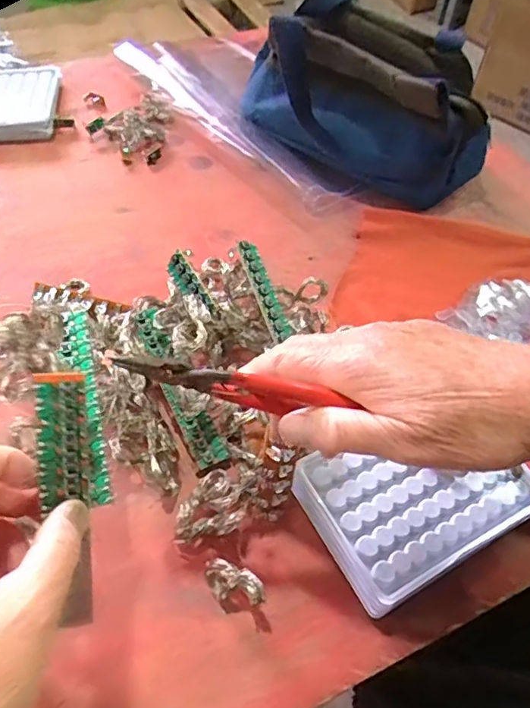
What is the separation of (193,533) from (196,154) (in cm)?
39.2

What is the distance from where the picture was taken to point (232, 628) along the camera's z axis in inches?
11.91

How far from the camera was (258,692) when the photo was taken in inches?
11.32

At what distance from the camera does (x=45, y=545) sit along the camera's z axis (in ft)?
0.701

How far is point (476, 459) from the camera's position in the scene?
222mm

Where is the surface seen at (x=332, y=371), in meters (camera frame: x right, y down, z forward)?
(0.030, 0.008, 0.240)

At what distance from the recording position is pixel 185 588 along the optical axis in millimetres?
314

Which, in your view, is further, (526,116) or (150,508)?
(526,116)

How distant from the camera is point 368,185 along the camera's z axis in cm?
52.7

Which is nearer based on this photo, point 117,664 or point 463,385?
point 463,385

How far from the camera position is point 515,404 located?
8.59 inches

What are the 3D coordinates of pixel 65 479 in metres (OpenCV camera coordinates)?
(-0.090, 0.057, 0.242)

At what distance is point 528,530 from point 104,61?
67.8cm

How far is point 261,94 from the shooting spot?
567mm

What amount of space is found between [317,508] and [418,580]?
68mm

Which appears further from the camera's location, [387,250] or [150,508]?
[387,250]

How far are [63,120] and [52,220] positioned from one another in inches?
6.25

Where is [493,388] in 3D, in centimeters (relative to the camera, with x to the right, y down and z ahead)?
(9.2, 1.4, 22.1)

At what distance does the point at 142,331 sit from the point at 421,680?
328mm

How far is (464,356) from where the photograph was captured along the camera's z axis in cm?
23.5

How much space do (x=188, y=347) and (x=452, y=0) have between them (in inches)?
83.20

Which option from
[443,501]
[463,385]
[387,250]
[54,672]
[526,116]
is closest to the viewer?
[463,385]

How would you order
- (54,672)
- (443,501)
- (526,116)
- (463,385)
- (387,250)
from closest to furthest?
(463,385)
(54,672)
(443,501)
(387,250)
(526,116)
